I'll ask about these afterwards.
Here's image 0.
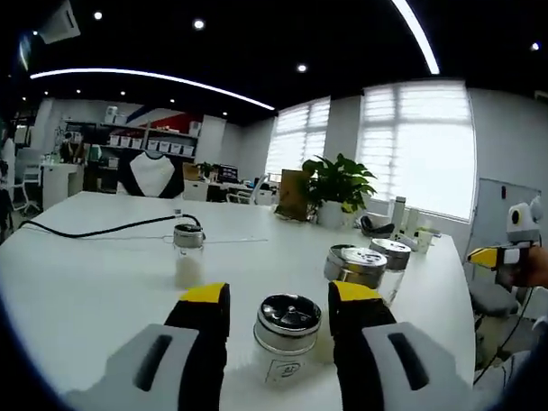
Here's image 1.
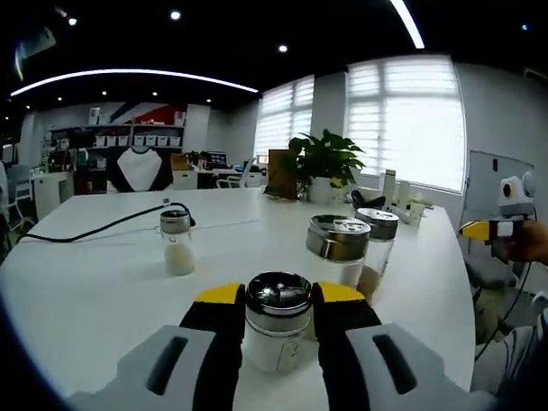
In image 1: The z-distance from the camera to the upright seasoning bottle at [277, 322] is 9.7 centimeters.
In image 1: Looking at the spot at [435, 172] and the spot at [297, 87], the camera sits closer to the spot at [435, 172].
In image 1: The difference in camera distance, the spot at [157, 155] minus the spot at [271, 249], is 66.9 centimeters.
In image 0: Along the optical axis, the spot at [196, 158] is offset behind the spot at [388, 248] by 436.5 centimeters.
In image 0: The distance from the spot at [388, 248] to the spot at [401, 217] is 91.7 centimeters.
